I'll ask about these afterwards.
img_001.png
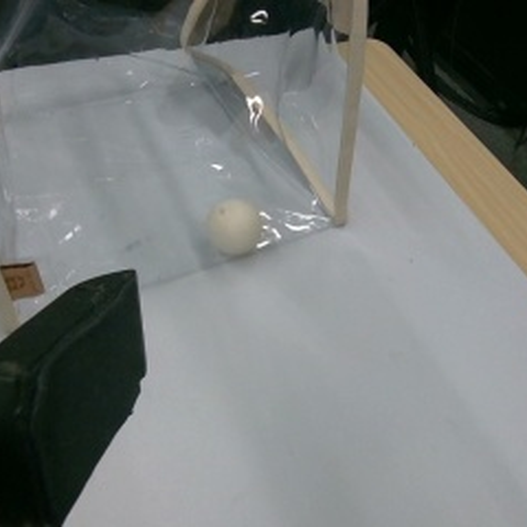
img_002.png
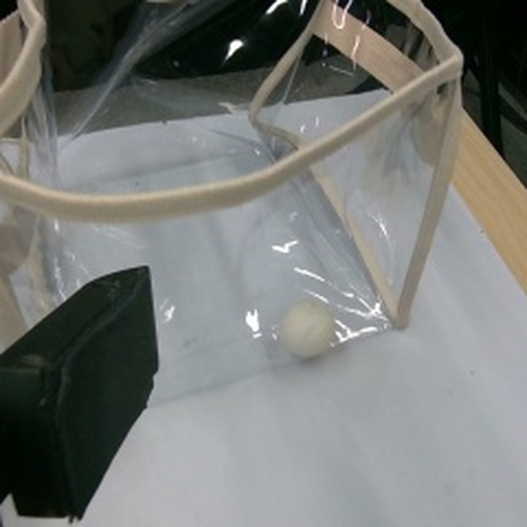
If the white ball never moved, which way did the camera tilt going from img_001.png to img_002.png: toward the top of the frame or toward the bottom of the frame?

Toward the top of the frame

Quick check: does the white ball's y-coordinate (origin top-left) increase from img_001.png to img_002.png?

Yes

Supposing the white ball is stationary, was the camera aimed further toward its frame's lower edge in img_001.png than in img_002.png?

Yes

